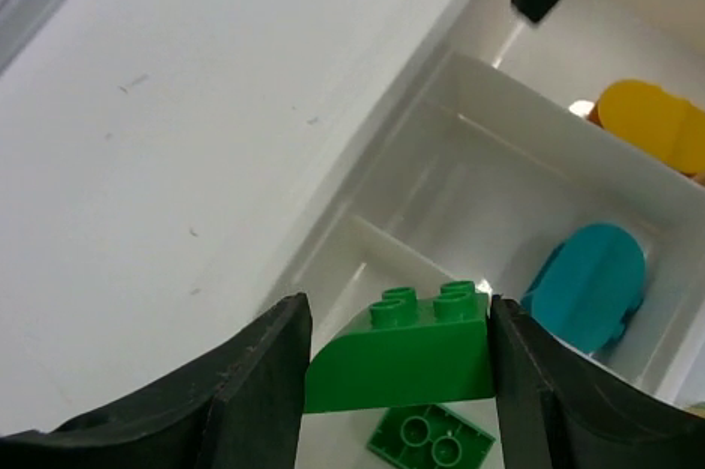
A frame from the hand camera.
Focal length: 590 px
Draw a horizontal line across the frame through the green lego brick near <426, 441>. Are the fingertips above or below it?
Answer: In the frame, the fingertips are above the green lego brick near <426, 441>.
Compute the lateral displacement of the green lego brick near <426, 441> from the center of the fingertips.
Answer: Estimate: 0.7 cm right.
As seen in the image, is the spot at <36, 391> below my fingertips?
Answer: Yes.
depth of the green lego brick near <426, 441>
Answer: The camera is 25.5 cm from the green lego brick near <426, 441>.
